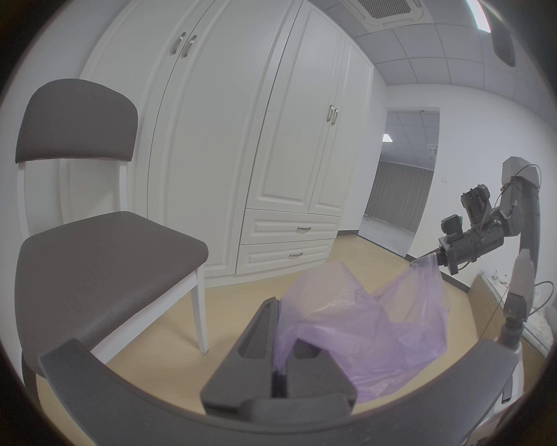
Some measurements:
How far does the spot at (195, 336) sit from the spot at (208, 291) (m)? 0.275
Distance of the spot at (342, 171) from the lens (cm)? 93.4
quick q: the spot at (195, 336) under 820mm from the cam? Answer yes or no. Yes
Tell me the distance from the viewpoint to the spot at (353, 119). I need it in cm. 82.2
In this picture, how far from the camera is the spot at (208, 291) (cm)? 70.4
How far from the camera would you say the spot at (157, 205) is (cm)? 46.2
